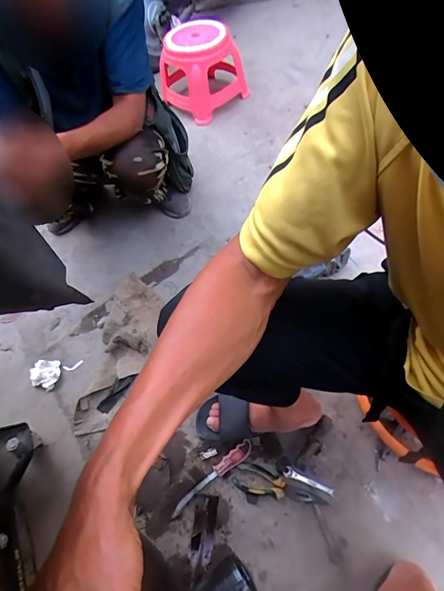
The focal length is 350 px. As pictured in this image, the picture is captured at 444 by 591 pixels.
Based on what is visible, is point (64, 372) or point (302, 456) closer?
point (302, 456)

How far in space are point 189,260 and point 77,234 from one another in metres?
0.418

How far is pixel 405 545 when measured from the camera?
0.677 m

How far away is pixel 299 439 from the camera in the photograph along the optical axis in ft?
2.606

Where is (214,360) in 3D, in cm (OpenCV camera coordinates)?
(-0.7, 6.1, 32.9)

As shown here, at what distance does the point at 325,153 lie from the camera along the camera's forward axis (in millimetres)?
276

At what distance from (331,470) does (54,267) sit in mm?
678

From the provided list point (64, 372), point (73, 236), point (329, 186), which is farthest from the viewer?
point (73, 236)

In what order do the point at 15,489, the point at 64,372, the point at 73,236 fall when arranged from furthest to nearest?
1. the point at 73,236
2. the point at 64,372
3. the point at 15,489

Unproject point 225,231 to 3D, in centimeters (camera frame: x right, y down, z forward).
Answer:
(1.3, -21.5, 117.1)

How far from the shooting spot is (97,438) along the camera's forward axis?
2.685 ft

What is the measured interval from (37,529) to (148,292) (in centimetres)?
57.6

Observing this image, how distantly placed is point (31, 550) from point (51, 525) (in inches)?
2.01

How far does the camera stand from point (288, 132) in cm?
146.9

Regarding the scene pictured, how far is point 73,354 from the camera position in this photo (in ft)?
3.121

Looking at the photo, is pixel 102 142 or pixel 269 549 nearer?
pixel 269 549

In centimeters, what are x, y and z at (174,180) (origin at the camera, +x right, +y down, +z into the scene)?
(-15.2, -37.0, 112.2)

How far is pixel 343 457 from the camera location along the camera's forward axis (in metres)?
0.765

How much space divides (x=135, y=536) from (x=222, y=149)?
138.1 cm

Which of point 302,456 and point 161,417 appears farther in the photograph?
point 302,456

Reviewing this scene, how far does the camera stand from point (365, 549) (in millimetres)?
677

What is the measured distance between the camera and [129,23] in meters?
0.777

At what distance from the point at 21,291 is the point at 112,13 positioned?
2.027 feet
